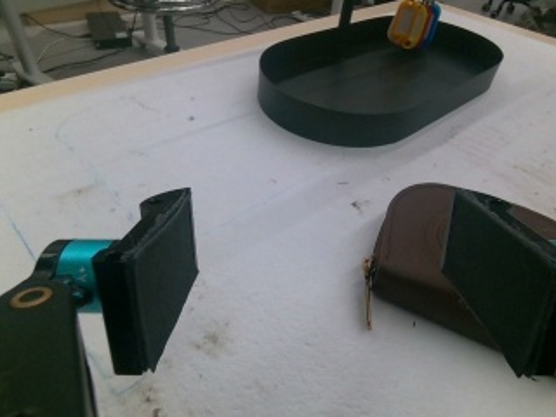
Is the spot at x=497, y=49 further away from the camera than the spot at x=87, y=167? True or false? True.
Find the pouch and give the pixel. x=412, y=252
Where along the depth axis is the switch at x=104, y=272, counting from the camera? Not in frame.
